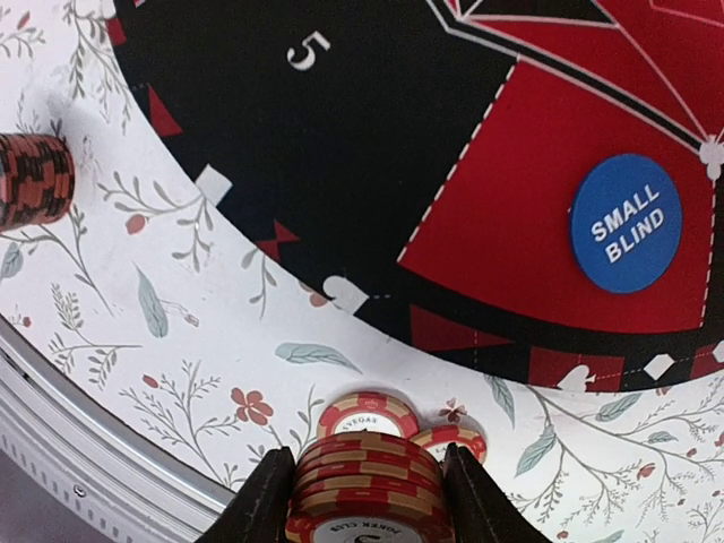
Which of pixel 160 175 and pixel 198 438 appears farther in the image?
pixel 198 438

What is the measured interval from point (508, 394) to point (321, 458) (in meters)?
0.08

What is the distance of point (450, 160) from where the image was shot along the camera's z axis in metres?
0.11

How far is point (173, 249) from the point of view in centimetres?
13.1

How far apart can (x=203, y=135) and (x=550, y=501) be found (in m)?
0.22

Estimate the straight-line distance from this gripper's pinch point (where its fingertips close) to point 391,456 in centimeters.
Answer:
1.8

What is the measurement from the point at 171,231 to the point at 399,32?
104mm

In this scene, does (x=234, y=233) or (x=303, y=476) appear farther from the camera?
(x=234, y=233)

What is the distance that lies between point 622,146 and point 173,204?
0.521 ft

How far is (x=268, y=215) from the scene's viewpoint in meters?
0.12

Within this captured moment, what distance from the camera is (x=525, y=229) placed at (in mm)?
117

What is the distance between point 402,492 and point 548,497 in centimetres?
12.9

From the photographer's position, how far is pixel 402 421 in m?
0.13

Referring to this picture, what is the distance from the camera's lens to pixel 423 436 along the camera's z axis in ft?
0.45

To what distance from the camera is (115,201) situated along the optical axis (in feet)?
0.42

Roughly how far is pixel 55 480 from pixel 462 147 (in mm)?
314

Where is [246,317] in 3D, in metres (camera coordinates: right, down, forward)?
(-0.043, 0.017, 0.135)

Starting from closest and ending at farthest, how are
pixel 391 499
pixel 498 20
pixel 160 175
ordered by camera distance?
pixel 391 499 → pixel 498 20 → pixel 160 175

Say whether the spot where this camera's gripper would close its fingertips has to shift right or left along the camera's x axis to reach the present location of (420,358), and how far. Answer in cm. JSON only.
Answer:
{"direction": "right", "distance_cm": 1.9}

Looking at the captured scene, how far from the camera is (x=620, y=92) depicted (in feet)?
0.33

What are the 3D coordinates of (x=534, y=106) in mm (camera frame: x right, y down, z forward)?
(54, -51, 107)

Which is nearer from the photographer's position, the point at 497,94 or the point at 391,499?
the point at 391,499

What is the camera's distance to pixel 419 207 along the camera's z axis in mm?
118

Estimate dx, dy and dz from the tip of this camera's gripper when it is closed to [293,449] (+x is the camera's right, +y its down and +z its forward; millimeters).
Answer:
(-31, 24, 57)

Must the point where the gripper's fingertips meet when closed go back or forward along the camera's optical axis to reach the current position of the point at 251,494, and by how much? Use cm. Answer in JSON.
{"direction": "back", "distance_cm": 2.4}

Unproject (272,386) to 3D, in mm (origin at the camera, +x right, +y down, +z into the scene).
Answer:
(-36, 45, 142)

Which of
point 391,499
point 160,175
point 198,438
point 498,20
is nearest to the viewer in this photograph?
point 391,499
